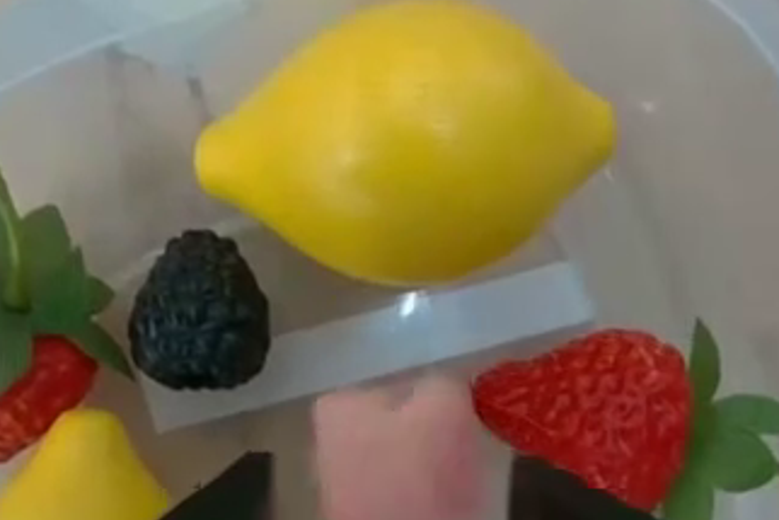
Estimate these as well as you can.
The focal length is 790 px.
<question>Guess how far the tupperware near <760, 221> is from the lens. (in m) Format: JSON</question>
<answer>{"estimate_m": 0.189}</answer>
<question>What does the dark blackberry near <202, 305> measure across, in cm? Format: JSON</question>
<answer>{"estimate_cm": 2.3}</answer>
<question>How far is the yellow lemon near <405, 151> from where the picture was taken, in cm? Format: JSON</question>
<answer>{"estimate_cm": 12.1}</answer>
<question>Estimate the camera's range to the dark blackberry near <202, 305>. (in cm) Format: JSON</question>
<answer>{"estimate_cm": 13.1}</answer>
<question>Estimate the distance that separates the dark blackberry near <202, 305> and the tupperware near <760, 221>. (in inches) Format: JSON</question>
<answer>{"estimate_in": 5.6}</answer>
